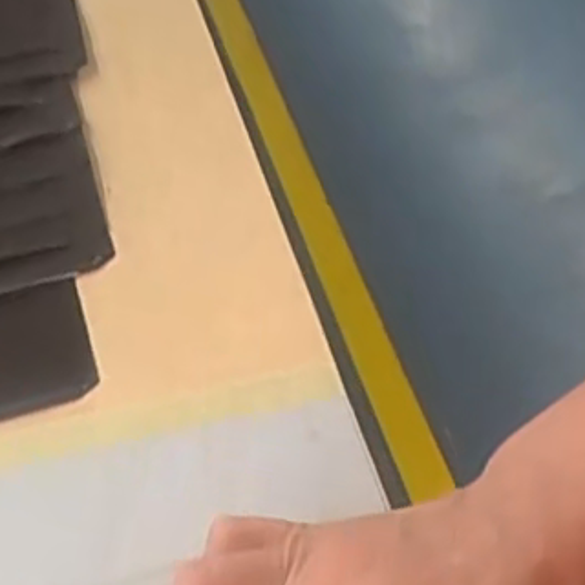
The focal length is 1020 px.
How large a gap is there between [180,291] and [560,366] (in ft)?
4.313

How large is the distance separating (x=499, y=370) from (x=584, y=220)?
0.266 meters

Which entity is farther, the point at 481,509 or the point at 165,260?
the point at 165,260

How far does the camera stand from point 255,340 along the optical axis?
40.9 centimetres

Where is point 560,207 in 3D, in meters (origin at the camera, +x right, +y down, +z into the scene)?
(0.419, -0.129, 1.635)

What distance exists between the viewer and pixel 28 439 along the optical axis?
0.380 metres

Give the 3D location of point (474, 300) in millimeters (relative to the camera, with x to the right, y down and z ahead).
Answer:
(291, 16, 1649)

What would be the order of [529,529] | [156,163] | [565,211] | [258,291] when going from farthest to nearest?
[565,211]
[156,163]
[258,291]
[529,529]

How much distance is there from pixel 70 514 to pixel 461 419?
1.310 metres

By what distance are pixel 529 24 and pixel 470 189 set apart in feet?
1.138

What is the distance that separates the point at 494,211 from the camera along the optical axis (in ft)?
5.370

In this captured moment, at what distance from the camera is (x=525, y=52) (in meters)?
1.740

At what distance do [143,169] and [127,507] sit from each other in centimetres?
18.5

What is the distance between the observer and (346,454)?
1.207ft

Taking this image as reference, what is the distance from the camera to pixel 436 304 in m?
1.639

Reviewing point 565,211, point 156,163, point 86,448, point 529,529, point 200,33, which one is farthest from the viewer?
point 565,211

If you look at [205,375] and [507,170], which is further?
[507,170]

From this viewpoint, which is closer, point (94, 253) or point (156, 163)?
point (94, 253)

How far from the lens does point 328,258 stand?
160.5 cm

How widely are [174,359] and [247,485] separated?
0.223 ft

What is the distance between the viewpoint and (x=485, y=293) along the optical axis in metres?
1.650

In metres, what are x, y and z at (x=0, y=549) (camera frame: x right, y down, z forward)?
(-0.103, 0.091, 0.349)

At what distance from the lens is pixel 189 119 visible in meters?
0.515
